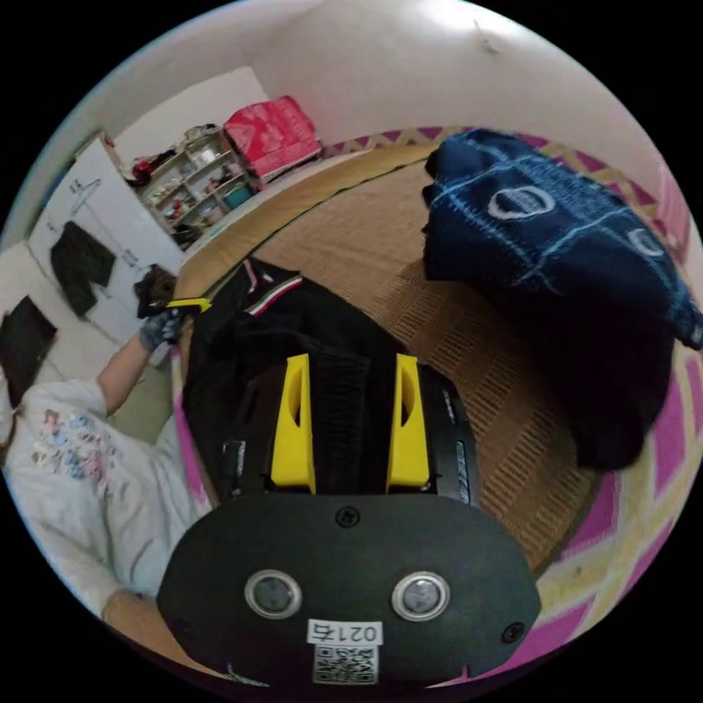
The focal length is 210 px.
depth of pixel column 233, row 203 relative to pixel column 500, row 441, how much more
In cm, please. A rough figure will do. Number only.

168

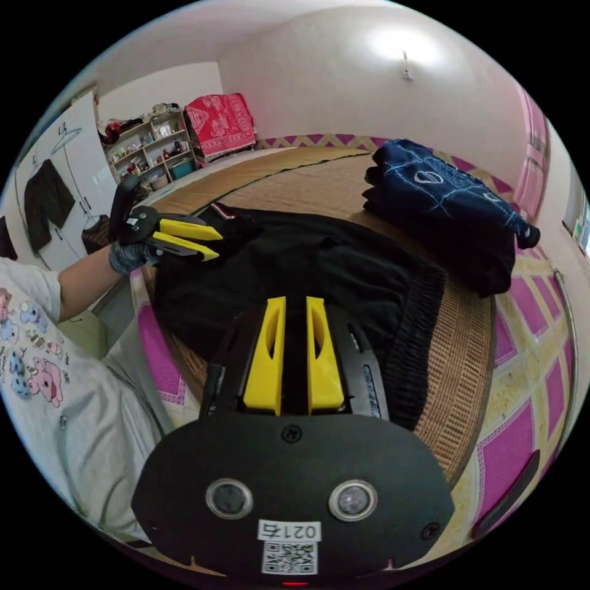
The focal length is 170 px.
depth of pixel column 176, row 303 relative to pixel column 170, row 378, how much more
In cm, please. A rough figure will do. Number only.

6

